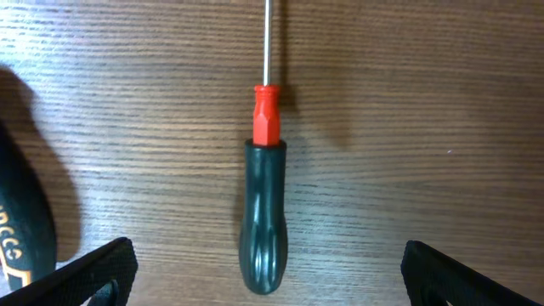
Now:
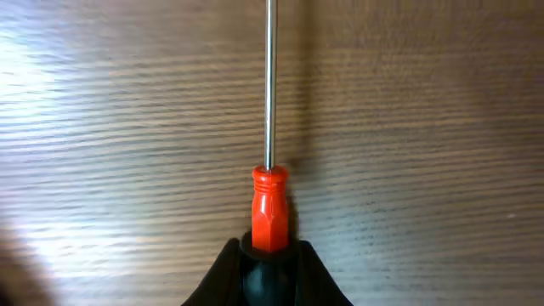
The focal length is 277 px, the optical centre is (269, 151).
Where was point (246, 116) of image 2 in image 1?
[252, 44]
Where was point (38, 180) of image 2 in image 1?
[80, 81]
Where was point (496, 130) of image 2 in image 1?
[441, 79]
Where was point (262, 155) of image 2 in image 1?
[261, 78]
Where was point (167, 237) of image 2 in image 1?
[179, 142]
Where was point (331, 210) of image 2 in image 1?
[311, 131]
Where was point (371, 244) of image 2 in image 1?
[340, 164]
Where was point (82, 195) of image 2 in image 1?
[114, 98]
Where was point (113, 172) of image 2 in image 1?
[143, 81]
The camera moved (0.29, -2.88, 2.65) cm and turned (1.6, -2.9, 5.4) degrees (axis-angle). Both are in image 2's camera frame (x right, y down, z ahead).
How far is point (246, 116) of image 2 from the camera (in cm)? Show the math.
In image 1: (252, 44)
Lens distortion: small
With the camera's turn undone = (252, 44) rotated by (-1.6, 2.9, -5.4) degrees = (257, 54)
Shift in y = 54 - 116 = -62 px
Pixels from centre = 54 - 151 = -97 px
Depth = (focal length * move down - pixels from centre * move ahead) / shift = (277 * (-2.88) - (-97) * 2.65) / (-62) = (-797.76 - (-257.05)) / (-62) = -540.71 / (-62) = 8.7 cm
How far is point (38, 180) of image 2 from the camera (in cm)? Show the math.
In image 1: (80, 81)
Lens distortion: small
With the camera's turn undone = (80, 81) rotated by (-1.6, 2.9, -5.4) degrees = (96, 108)
Shift in y = 108 - 180 = -72 px
Pixels from centre = 108 - 151 = -43 px
Depth = (focal length * move down - pixels from centre * move ahead) / shift = (277 * (-2.88) - (-43) * 2.65) / (-72) = (-797.76 - (-113.95)) / (-72) = -683.81 / (-72) = 9.5 cm
